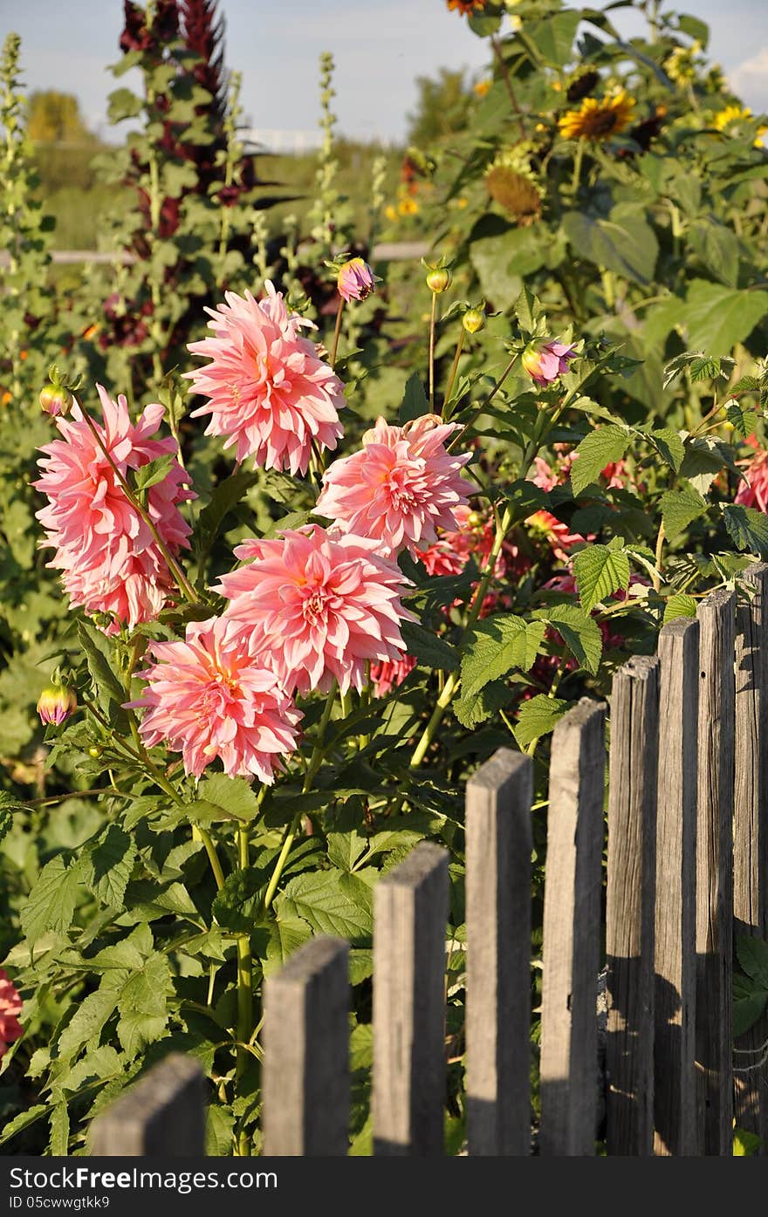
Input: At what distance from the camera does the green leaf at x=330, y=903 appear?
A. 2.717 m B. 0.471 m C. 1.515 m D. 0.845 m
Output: C
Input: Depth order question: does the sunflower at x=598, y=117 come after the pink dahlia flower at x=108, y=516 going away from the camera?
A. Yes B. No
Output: A
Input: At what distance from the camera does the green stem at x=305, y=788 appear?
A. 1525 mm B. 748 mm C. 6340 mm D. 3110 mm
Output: A
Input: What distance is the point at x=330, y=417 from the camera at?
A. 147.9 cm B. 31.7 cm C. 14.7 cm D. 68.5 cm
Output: A
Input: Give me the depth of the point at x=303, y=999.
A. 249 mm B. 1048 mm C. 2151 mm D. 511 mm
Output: B
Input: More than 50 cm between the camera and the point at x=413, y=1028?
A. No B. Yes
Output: B
